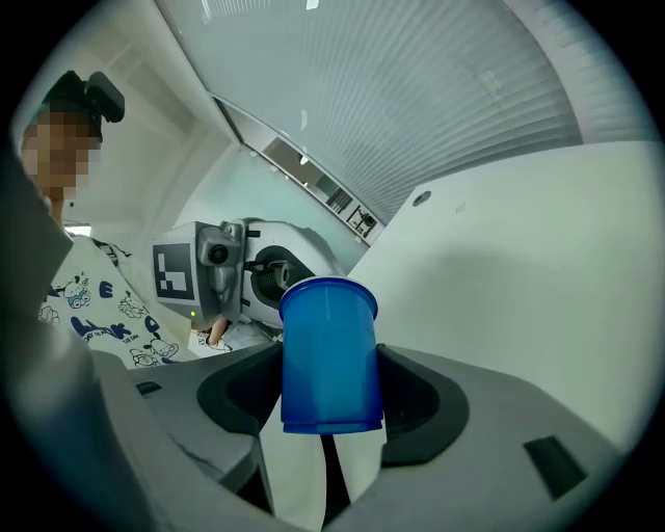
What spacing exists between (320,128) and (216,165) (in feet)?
5.887

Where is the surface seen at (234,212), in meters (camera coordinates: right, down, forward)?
(-1.167, -0.635, 1.661)

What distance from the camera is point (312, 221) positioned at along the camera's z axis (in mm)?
1874

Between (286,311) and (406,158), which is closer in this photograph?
(286,311)

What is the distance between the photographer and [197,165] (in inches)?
56.92

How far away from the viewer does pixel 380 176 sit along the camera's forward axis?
2.115 ft

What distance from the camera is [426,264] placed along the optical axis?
0.793ft

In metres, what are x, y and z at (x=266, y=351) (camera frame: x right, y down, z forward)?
(-0.034, 0.045, 0.072)

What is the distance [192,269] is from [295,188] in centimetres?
194.3

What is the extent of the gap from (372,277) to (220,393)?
0.351 m

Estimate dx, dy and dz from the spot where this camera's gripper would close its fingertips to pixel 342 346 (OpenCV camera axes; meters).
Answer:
(0.012, -0.014, -0.036)

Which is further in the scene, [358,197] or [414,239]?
[358,197]

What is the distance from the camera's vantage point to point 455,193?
0.270m

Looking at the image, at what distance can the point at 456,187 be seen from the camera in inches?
10.87

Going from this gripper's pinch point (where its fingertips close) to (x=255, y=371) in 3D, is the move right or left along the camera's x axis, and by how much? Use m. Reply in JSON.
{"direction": "left", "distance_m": 0.027}

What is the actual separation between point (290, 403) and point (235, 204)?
6.931 ft

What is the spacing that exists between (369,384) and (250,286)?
123 mm

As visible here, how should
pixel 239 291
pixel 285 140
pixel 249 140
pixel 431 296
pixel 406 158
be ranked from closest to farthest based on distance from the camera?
1. pixel 239 291
2. pixel 431 296
3. pixel 406 158
4. pixel 285 140
5. pixel 249 140

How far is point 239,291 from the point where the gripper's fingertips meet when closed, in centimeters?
8.9

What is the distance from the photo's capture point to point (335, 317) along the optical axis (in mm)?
79

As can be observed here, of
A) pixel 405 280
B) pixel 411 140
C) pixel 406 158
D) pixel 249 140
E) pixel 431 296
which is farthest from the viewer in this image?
pixel 249 140

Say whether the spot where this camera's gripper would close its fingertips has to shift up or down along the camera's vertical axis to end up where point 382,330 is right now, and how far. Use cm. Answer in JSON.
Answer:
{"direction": "down", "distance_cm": 5.2}

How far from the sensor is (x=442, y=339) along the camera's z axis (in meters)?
0.148

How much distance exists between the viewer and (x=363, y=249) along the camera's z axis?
204.5 centimetres

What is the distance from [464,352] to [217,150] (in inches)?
104.00

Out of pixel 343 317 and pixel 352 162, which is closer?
pixel 343 317

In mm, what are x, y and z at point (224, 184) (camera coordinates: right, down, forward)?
(-1303, -991, 1582)
